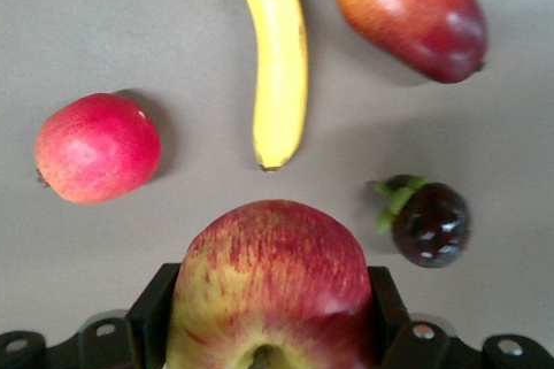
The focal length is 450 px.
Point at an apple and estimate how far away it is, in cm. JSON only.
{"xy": [271, 317], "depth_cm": 12.0}
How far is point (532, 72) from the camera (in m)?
0.334
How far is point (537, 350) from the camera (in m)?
0.104
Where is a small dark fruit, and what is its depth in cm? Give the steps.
Location: (428, 214)
Opposite edges: (378, 221), (470, 221)
Span in pixels = 470 - 378 = 92 px
Physical span ≈ 6.4 cm
Depth = focal length · physical span / span in pixels = 450 · 6.4 / 92 = 31.3 cm
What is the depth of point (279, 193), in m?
0.357
